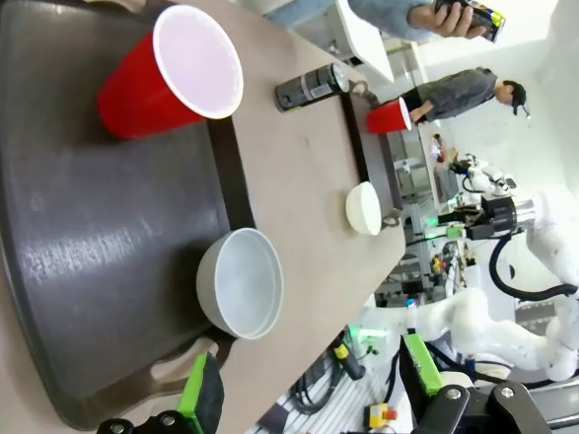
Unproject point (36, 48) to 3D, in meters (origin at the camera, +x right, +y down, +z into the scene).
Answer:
(-0.215, -0.144, 0.227)

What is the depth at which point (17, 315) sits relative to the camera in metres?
0.192

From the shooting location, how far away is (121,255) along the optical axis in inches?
11.59

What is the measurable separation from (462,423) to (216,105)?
276 millimetres

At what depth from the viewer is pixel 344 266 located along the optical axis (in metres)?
0.732

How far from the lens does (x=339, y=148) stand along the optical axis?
81.4 centimetres

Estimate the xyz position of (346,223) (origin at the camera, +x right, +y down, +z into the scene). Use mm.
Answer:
(125, 14, 776)

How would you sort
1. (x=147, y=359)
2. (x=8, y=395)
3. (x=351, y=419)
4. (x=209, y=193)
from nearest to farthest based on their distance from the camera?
(x=8, y=395) → (x=147, y=359) → (x=209, y=193) → (x=351, y=419)

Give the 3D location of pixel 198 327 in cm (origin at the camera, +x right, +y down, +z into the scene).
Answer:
(-9.7, 11.9, 36.3)

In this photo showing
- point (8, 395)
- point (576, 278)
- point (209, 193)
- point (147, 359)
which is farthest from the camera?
point (576, 278)

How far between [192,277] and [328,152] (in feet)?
1.531

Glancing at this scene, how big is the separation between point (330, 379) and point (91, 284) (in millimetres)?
792

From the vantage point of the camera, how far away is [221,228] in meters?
0.420

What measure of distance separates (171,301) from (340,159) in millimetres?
562

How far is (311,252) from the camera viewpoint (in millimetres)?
609

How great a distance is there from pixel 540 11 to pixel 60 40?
4.345 metres

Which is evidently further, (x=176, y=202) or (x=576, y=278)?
(x=576, y=278)

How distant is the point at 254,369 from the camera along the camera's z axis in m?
0.438

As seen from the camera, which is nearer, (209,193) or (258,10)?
(209,193)

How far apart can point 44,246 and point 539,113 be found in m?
4.566

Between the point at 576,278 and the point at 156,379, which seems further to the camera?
the point at 576,278

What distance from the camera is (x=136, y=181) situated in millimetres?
320

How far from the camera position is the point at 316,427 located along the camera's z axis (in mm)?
788
